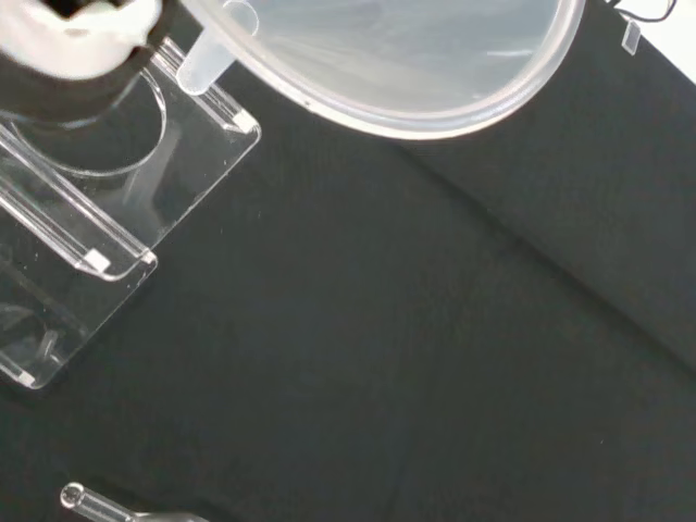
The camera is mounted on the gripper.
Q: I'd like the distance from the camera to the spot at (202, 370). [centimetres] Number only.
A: 38.7
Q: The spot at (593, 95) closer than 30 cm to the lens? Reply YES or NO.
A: NO.
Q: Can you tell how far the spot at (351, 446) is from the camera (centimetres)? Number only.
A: 41.8
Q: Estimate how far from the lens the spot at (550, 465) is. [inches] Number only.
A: 19.3
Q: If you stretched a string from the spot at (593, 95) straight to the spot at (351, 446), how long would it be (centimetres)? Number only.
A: 43.3
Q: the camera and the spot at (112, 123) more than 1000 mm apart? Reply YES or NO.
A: NO.
